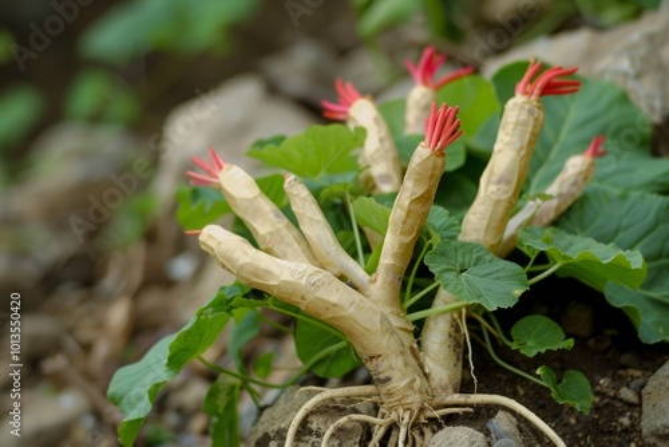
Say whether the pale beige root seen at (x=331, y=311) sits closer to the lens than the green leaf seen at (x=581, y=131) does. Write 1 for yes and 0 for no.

1

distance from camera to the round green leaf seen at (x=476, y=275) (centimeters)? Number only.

63

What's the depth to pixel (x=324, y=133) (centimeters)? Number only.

70

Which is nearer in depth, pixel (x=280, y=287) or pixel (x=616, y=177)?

pixel (x=280, y=287)

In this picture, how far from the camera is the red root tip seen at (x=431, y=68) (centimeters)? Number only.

76

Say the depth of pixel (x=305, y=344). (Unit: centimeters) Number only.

69

